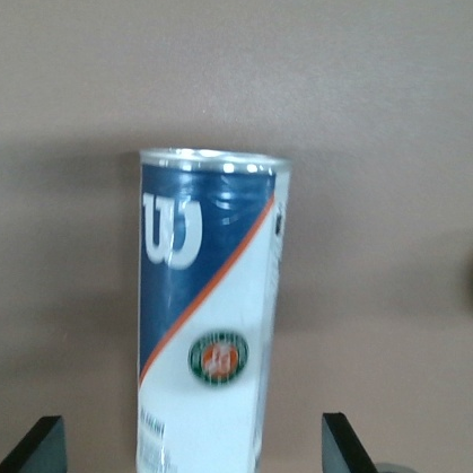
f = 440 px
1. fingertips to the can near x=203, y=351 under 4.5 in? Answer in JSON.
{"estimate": true}
